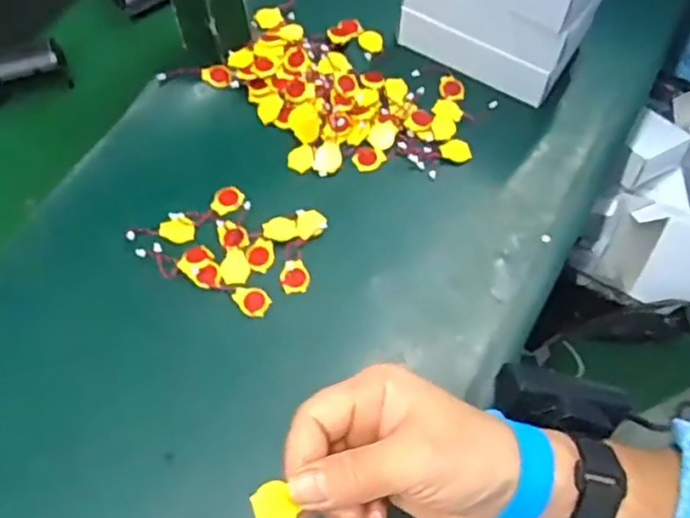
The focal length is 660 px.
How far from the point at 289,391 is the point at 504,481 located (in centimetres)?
18.9

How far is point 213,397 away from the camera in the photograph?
0.446m

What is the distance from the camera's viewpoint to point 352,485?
28.5 centimetres

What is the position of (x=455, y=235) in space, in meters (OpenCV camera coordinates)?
(0.084, -0.018, 0.500)

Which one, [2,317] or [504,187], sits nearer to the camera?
[2,317]

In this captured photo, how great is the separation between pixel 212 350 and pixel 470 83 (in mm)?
309

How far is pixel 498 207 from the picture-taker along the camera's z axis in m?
0.509

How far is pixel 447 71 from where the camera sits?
22.14 inches

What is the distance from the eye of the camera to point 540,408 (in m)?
0.346

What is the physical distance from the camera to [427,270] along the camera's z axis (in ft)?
1.610

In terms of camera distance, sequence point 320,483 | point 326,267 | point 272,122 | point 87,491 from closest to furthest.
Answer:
point 320,483 < point 87,491 < point 326,267 < point 272,122

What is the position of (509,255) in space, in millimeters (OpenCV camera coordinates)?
(122, -3, 491)

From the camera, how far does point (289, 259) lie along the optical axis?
0.478m

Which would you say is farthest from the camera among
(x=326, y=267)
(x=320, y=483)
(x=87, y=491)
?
(x=326, y=267)

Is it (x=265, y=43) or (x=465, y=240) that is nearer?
(x=465, y=240)

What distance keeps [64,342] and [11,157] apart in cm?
18.6

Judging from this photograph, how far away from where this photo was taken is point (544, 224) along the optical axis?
0.493 meters

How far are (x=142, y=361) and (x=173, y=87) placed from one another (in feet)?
0.762

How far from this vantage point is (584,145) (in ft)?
1.717

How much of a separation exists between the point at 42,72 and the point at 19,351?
244 millimetres

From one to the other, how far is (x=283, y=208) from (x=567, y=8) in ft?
0.813

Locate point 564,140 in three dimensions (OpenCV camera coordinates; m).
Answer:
(0.177, -0.095, 0.529)
